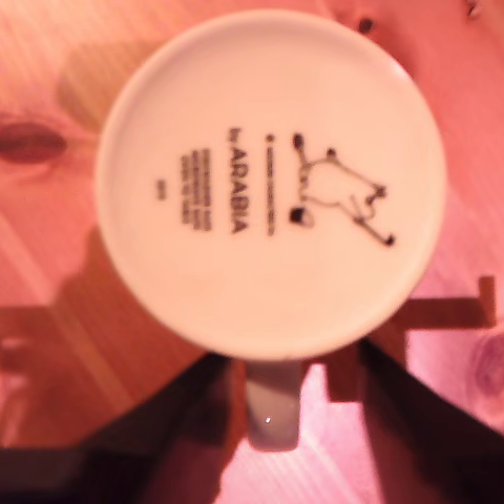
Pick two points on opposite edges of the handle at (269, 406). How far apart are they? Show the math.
True size: about 1.3 cm
Edge pixels: (247, 406), (299, 406)
Size in pixels = 299 - 247 = 52 px
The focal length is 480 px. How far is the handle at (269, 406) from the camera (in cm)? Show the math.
Distance = focal length * true size / size in pixels = 480 * 1.3 / 52 = 12.0 cm
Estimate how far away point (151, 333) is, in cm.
17.2
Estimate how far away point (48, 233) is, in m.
0.172
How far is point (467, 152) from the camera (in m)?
0.175
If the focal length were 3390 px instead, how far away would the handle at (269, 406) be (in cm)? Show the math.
Distance = focal length * true size / size in pixels = 3390 * 1.3 / 52 = 84.8 cm
